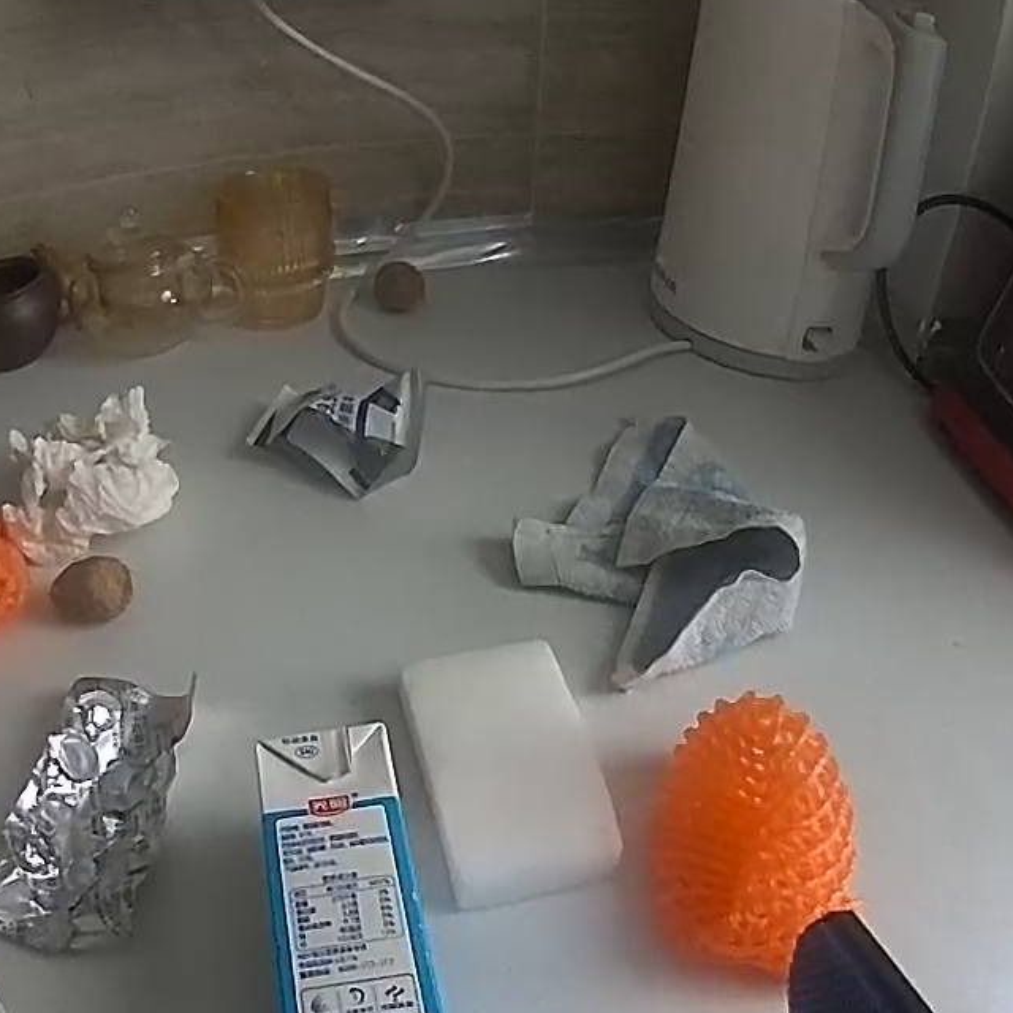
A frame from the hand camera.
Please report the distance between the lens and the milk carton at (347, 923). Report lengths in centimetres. ~25.4cm
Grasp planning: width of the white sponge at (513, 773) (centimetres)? ~6.5cm
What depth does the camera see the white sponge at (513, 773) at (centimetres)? ~34.1cm
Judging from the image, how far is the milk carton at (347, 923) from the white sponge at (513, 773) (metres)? ~0.107m
